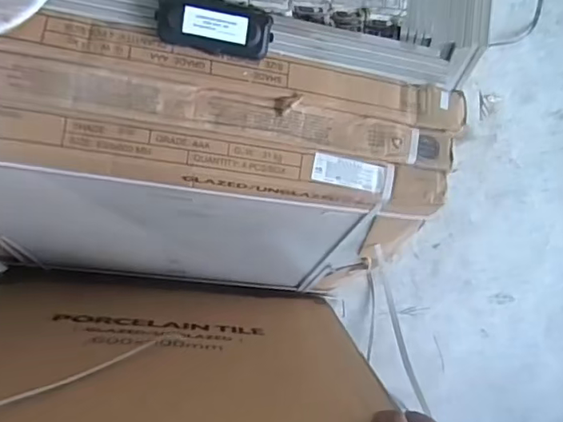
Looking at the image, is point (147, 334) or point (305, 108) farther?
point (147, 334)

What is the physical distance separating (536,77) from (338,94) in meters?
0.829

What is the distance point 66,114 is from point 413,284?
0.843 meters

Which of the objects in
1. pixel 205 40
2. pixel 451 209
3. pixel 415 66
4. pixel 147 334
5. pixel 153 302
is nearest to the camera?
pixel 205 40

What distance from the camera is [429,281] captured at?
1176 millimetres

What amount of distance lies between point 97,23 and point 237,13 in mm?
136

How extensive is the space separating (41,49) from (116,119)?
0.089 m

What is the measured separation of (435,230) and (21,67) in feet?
2.889

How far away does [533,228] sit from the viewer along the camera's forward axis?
3.953ft

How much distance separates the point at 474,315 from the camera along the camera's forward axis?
3.938 feet

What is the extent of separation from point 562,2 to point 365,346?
0.913 metres

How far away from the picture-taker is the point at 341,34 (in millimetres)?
573

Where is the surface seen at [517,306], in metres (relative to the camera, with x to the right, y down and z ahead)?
(0.555, 0.225, 1.204)

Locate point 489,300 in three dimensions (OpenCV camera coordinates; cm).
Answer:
(48.2, 20.6, 119.4)

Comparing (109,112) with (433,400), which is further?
(433,400)

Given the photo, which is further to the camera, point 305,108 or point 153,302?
point 153,302

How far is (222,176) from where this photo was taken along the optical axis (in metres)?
0.575

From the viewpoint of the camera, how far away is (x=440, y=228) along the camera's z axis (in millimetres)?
1166

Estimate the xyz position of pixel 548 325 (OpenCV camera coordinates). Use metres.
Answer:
(0.640, 0.276, 1.221)

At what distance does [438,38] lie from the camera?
59.1 cm

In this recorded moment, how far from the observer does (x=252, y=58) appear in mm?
542

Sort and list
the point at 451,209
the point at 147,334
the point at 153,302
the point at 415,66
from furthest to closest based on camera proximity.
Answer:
the point at 451,209 → the point at 153,302 → the point at 147,334 → the point at 415,66

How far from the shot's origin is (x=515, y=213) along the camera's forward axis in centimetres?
119.9
